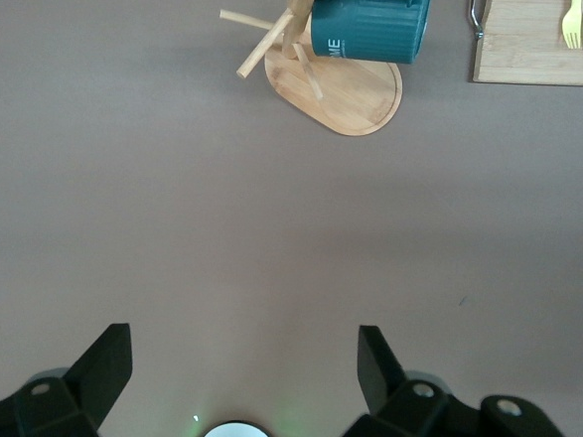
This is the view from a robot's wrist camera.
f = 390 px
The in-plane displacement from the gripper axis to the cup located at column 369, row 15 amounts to 9.9 cm right and 21.0 cm up.
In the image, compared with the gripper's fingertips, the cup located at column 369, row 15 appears higher.
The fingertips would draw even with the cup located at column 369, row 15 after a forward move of 18.9 cm.
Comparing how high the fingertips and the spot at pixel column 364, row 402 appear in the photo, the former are higher.
